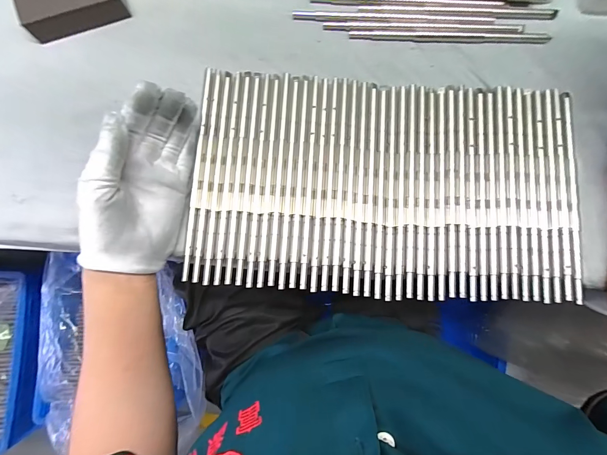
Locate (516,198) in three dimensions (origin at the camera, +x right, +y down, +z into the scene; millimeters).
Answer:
(210, -29, 290)

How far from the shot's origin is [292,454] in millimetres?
169

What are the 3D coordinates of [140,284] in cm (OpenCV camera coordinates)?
(-14.5, 5.1, 26.2)

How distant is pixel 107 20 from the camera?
30.6cm

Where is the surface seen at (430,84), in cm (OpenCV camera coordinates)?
(13.2, -14.9, 30.6)

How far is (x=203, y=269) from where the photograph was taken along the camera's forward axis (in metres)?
0.275

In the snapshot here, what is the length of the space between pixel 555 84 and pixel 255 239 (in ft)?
1.154

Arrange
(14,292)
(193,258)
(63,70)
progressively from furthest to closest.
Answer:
(14,292), (63,70), (193,258)

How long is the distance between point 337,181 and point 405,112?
10.3 cm

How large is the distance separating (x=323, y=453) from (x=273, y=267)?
0.147 meters

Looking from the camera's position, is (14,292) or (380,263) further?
(14,292)

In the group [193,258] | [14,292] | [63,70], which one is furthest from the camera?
[14,292]

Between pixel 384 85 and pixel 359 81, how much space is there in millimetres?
26

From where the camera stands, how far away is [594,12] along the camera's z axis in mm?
319

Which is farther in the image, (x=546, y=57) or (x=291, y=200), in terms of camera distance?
(x=546, y=57)

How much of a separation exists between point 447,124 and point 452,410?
255 mm

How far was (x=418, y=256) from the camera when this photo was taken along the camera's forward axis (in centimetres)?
28.1

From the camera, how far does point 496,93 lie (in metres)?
0.307

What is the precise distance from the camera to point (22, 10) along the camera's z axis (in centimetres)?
28.8

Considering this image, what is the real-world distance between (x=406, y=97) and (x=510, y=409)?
0.901ft

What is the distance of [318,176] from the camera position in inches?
11.37

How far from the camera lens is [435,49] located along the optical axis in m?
0.317
